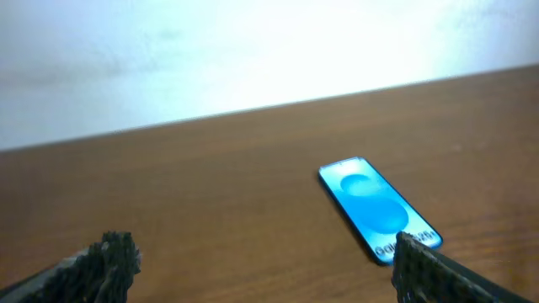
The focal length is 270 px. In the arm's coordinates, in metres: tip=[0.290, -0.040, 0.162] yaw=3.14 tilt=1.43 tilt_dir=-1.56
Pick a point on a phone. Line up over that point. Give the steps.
Phone: pixel (381, 214)
Where the gripper would land: below the picture
Offset right in the picture ≈ 0.109 m
Offset up in the picture ≈ 0.159 m
Picture right, in the arm's axes = (cos(yaw), sin(yaw)) = (cos(3.14), sin(3.14)) = (-1.000, 0.002)
Picture up, in the arm's axes = (-sin(yaw), cos(yaw)) = (-0.002, -1.000)
Move = offset right · picture right + offset up · picture up = 0.109 · (-1.000, 0.002) + 0.159 · (-0.002, -1.000) = (-0.109, -0.159) m
Target = tip + move = (0.290, -0.040) + (-0.109, -0.159) = (0.181, -0.199) m
Distance to move = √((-0.109)² + (-0.159)²) = 0.193 m
Lined up before the move (within 0.02 m)? 0.193 ≥ 0.02, so no
